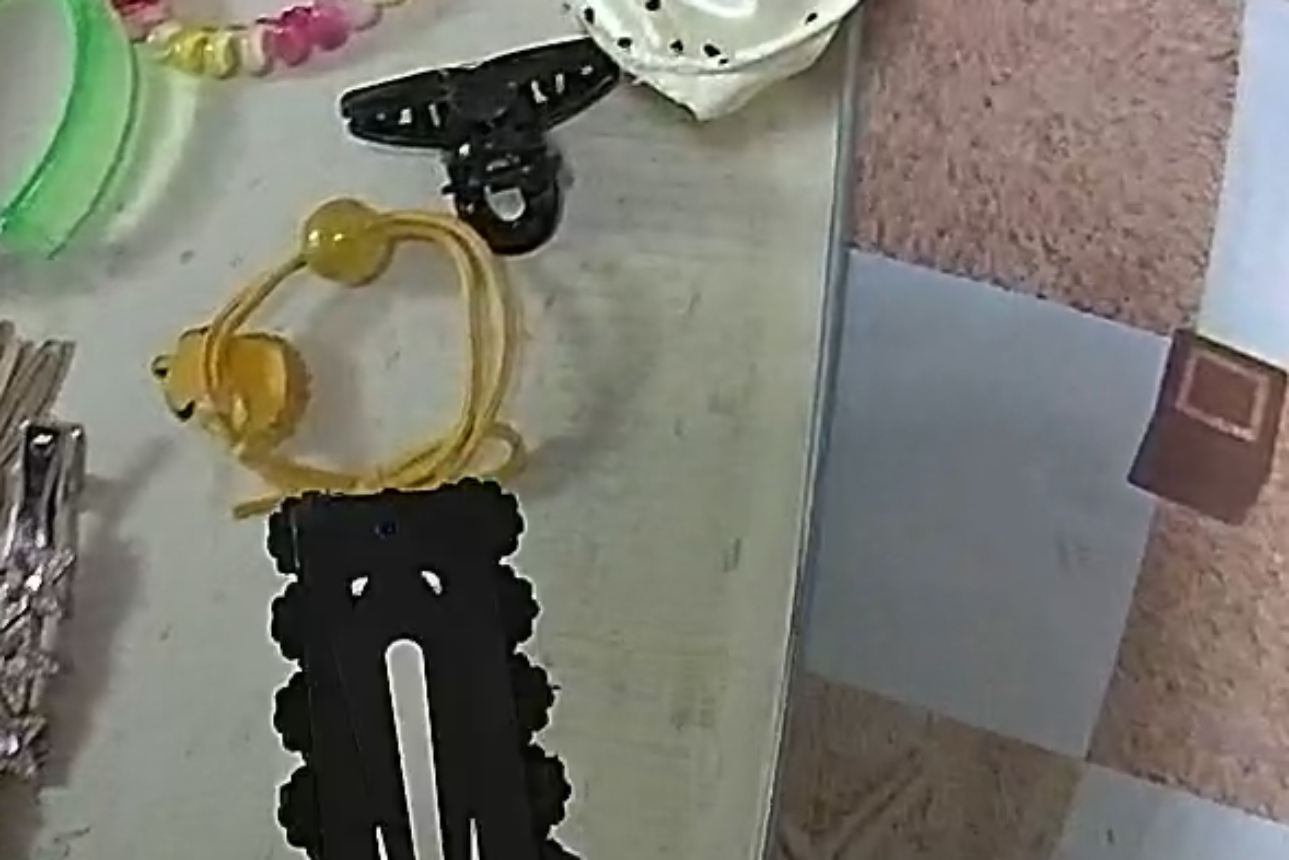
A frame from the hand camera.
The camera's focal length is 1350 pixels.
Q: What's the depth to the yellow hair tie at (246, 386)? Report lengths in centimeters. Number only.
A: 21.2
